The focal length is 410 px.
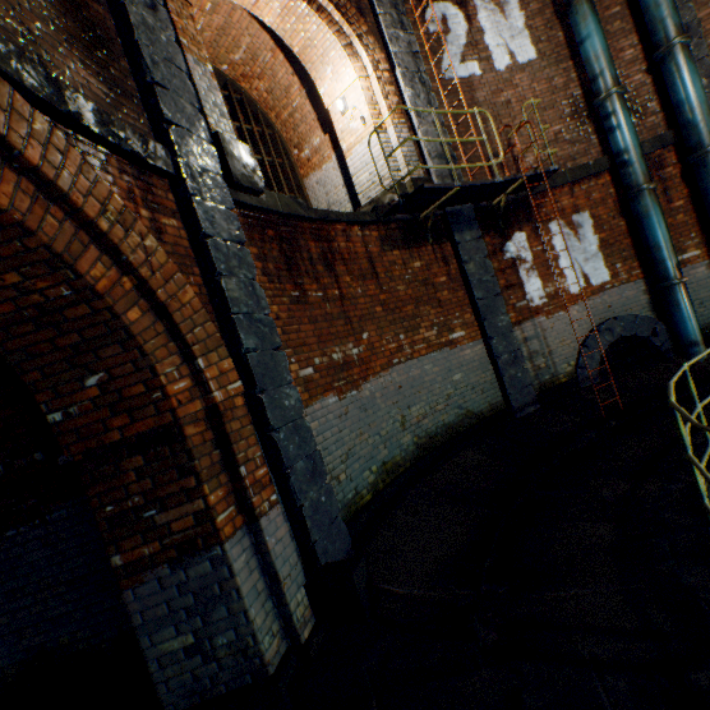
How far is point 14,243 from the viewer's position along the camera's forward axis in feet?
8.09

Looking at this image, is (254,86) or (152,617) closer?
(152,617)

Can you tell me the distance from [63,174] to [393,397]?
4851 mm

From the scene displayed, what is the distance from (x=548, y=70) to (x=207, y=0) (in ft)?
22.7

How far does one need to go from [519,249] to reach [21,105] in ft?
26.9

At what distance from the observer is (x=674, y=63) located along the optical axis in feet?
26.2

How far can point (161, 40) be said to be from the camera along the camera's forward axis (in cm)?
434

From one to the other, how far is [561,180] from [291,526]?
345 inches

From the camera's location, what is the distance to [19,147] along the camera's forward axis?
2.35 meters

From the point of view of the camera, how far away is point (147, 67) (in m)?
4.01

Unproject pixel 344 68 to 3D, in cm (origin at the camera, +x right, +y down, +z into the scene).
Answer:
(-19, -534, 789)

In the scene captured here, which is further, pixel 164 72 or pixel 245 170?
pixel 245 170

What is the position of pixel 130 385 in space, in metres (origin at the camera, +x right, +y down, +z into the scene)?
(-1.65, 0.23, 3.06)

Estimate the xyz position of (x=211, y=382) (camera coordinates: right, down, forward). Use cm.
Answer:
(-116, 23, 336)

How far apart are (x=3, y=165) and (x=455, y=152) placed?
7924mm

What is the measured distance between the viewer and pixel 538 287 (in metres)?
8.61

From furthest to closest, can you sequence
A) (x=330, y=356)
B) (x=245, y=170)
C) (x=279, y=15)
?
(x=279, y=15)
(x=330, y=356)
(x=245, y=170)

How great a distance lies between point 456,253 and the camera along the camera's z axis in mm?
7984

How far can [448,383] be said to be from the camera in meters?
7.38

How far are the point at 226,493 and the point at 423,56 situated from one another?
9.20 meters

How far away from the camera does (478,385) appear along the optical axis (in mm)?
7759

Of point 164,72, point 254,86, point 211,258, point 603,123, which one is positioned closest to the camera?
point 211,258

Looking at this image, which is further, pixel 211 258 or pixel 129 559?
pixel 211 258
